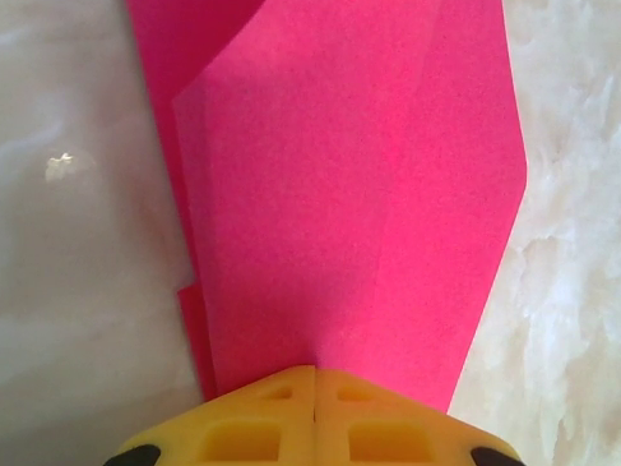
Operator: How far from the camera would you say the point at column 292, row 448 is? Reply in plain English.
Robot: It's roughly 6.5 cm from the lens.
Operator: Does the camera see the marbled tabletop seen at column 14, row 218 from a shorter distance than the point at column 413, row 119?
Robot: Yep.
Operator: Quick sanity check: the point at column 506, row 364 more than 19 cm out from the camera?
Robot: Nope.
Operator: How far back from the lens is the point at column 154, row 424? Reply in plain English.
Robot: Depth: 8.0 cm.
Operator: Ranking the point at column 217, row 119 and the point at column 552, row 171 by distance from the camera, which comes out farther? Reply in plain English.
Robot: The farther one is the point at column 552, row 171.
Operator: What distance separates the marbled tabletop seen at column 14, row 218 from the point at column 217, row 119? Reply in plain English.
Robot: Just about 3.1 cm.
